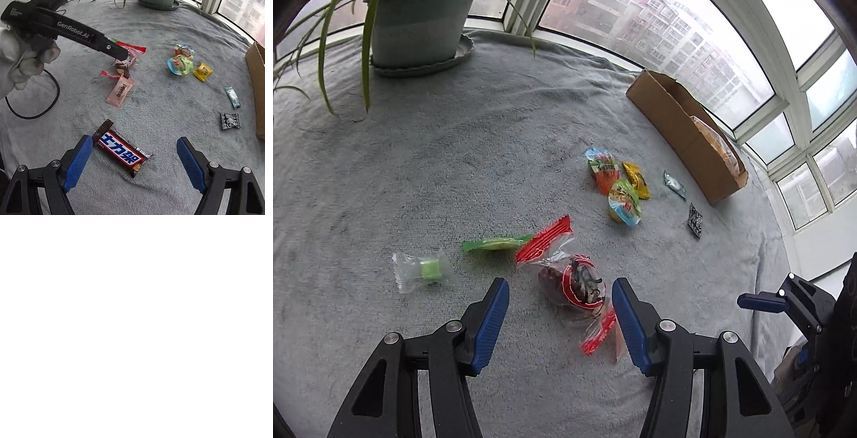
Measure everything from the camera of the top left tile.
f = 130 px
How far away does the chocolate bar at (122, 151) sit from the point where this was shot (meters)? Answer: approx. 0.146 meters
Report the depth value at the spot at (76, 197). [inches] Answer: approx. 5.3 inches
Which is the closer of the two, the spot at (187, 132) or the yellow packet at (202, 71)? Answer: the spot at (187, 132)
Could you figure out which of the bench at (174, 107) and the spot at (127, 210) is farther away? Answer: the bench at (174, 107)
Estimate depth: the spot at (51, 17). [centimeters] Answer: approx. 7.8 centimeters
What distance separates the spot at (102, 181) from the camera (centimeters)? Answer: approx. 14.7 centimeters
